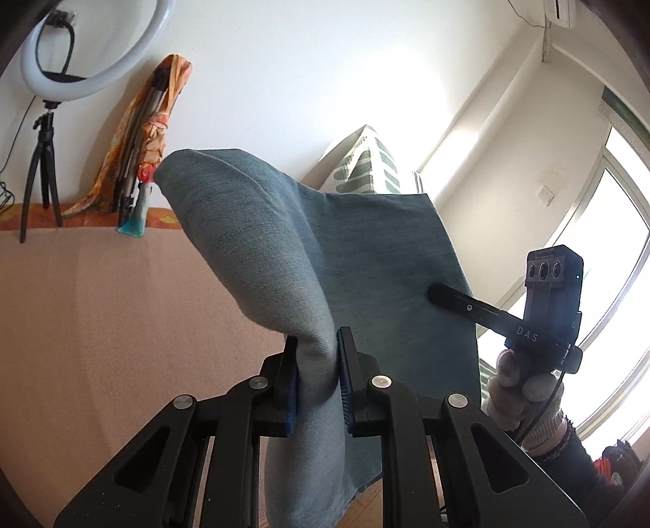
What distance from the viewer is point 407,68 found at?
0.525m

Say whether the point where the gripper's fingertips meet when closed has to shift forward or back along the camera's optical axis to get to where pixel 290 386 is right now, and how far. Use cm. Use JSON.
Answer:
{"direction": "back", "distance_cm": 5.4}

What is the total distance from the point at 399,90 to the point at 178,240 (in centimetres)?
71.7

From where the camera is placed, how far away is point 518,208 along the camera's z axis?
3.373 ft

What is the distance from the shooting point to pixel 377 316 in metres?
0.152

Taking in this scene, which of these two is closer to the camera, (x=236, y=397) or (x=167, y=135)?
(x=236, y=397)

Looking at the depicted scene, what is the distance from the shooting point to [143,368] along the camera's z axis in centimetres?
22.2

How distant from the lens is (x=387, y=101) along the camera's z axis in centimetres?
60.3

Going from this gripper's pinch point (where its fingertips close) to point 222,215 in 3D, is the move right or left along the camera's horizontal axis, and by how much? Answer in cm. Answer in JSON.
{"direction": "left", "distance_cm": 3.5}

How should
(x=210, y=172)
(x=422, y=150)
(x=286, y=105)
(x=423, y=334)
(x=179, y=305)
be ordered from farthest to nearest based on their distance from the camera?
1. (x=422, y=150)
2. (x=286, y=105)
3. (x=179, y=305)
4. (x=423, y=334)
5. (x=210, y=172)

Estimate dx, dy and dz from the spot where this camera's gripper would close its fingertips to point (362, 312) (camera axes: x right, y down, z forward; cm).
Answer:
(2.5, -0.9, 2.1)

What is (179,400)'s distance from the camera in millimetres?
62

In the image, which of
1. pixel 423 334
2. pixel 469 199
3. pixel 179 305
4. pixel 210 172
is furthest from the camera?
pixel 469 199

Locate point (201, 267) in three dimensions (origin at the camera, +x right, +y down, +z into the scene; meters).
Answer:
(-0.212, -0.005, 0.408)

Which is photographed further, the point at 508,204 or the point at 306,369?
the point at 508,204

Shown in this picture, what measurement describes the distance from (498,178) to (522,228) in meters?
0.307

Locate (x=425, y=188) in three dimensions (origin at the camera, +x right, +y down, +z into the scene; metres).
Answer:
(0.473, -0.378, 1.049)

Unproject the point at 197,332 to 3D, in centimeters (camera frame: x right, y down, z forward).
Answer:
(-17.2, 8.6, 31.1)

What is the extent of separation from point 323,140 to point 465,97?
2.545 feet

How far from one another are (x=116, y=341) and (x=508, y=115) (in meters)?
1.724

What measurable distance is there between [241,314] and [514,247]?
54.09 inches

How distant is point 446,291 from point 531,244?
1.353 m

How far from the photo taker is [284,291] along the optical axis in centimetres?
8.5

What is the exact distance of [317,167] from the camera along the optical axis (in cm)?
66.4

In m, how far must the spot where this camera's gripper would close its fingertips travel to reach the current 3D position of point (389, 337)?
0.046

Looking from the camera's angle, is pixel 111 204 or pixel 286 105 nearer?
pixel 111 204

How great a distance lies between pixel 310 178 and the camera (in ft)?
2.242
